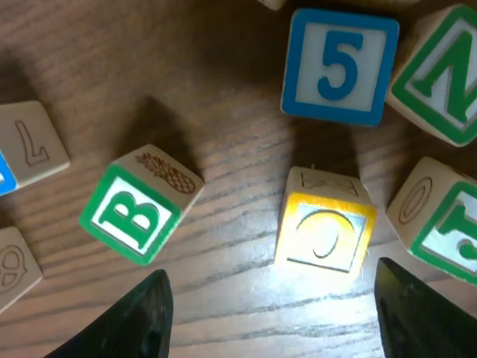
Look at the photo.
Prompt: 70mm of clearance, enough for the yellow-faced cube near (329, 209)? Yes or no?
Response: Yes

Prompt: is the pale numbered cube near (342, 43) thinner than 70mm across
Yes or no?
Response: Yes

